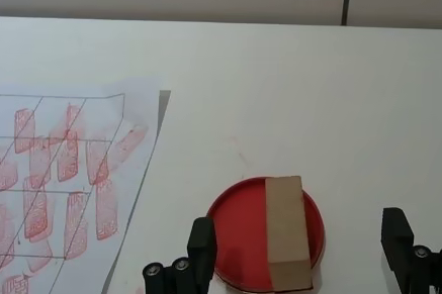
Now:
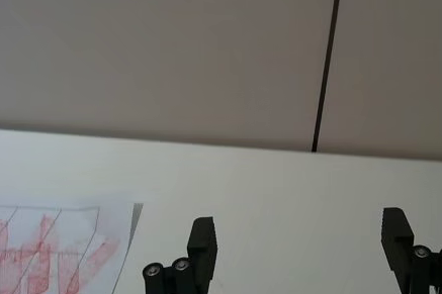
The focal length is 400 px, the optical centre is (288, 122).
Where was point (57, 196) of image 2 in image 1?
[81, 85]
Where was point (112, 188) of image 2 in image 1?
[138, 75]
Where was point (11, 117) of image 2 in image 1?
[30, 9]
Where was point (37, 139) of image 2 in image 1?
[58, 30]
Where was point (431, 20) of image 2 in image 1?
out of view
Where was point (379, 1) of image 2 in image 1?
out of view
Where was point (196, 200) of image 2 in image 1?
[228, 85]
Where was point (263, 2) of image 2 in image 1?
out of view
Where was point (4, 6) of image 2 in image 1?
out of view
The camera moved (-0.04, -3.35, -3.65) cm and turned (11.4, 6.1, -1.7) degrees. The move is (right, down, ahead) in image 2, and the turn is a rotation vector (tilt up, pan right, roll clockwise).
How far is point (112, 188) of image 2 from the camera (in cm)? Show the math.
In image 1: (138, 75)
Lens distortion: small
Without the rotation = (138, 75) rotated by (-11.4, -6.1, 1.7) degrees = (88, 149)
Shift in y = 149 - 188 = -39 px
Pixels from centre = 149 - 122 = 27 px
Depth = (focal length * move down - pixels from centre * move ahead) / shift = (400 * (-3.35) - 27 * (-3.65)) / (-39) = (-1340 - (-98.55)) / (-39) = -1241.45 / (-39) = 31.8 cm
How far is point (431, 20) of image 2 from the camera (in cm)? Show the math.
In image 1: out of view, so can't triangulate
Estimated depth ~ 29.0 cm
